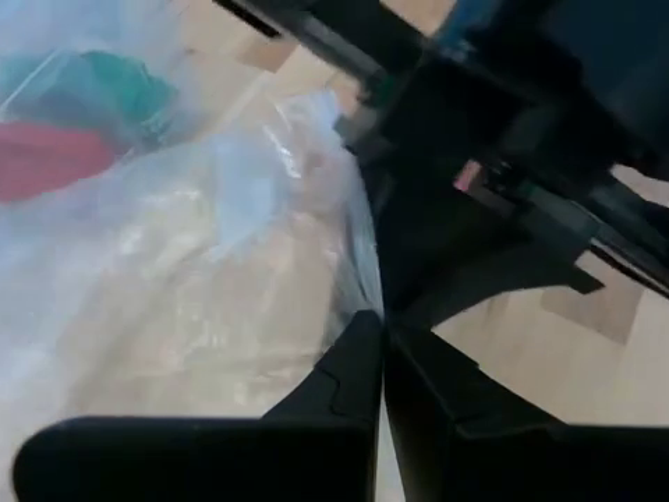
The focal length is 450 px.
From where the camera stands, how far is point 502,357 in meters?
0.227

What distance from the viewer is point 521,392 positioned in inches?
8.61

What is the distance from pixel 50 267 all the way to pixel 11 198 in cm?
4.4

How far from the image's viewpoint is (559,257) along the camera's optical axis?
120mm

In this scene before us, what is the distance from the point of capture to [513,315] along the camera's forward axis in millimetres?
237

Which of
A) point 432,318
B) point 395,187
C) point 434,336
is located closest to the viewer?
point 434,336

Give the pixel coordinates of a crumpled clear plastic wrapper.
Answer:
(156,265)

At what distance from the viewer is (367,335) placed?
0.089 meters

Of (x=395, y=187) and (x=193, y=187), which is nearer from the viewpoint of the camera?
(x=395, y=187)

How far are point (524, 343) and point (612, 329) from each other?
4.6cm

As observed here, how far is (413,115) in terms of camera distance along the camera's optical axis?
0.335ft

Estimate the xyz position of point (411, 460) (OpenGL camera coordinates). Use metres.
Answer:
(0.013, -0.036, -0.077)

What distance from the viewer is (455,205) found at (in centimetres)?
11.7

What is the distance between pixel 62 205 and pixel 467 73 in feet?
0.849

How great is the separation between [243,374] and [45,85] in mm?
193

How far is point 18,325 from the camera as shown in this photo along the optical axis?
0.817ft

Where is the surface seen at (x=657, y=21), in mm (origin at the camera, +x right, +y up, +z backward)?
(53, 37, -74)

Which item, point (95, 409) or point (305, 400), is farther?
point (95, 409)
